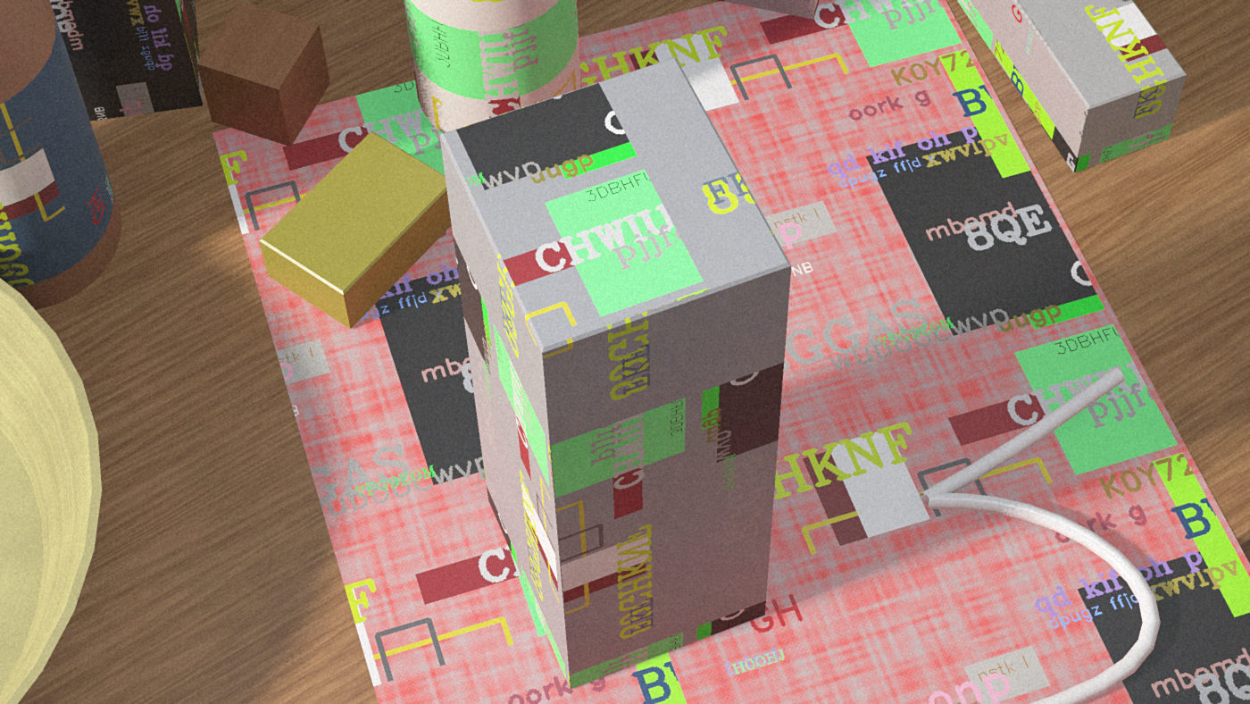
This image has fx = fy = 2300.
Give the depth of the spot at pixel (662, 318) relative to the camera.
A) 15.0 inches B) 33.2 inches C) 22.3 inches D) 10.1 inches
C
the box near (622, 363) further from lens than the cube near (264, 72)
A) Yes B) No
B
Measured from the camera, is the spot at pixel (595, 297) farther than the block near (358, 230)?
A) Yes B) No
B
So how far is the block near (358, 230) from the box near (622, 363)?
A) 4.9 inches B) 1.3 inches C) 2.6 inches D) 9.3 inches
D
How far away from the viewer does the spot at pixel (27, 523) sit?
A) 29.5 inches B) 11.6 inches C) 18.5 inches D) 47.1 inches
A
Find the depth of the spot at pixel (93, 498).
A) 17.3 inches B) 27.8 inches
B
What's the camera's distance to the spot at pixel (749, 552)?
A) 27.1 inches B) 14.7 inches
A
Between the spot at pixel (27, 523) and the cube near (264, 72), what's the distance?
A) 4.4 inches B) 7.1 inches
B
